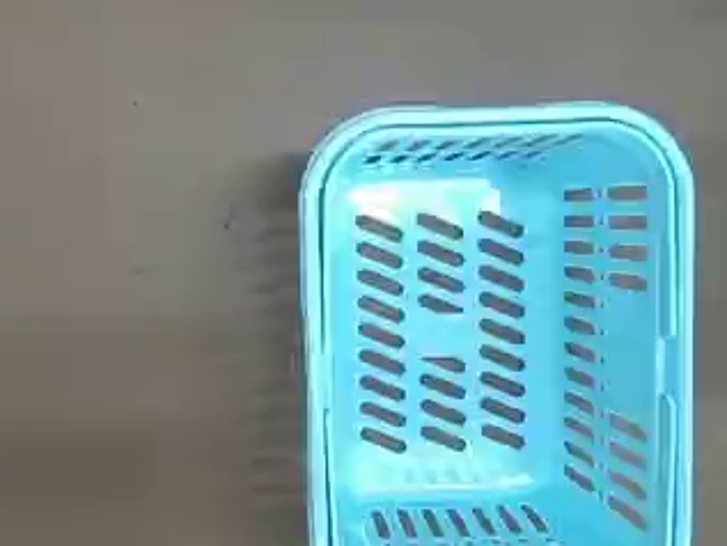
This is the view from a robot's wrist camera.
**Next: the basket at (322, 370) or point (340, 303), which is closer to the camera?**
The basket at (322, 370)

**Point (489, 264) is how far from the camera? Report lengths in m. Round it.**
0.61 metres

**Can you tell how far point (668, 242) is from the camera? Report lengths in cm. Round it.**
47 centimetres

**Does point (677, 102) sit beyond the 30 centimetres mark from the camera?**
Yes

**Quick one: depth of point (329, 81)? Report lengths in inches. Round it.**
23 inches

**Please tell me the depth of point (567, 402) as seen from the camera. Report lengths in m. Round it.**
0.61 metres

